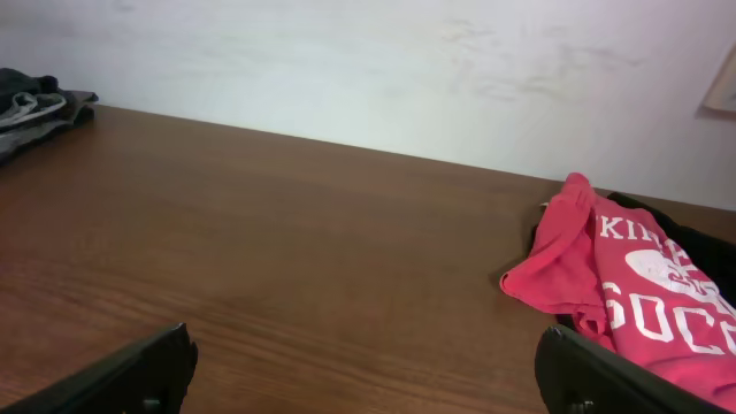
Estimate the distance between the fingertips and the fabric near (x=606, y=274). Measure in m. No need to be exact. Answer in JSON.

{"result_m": 0.33}

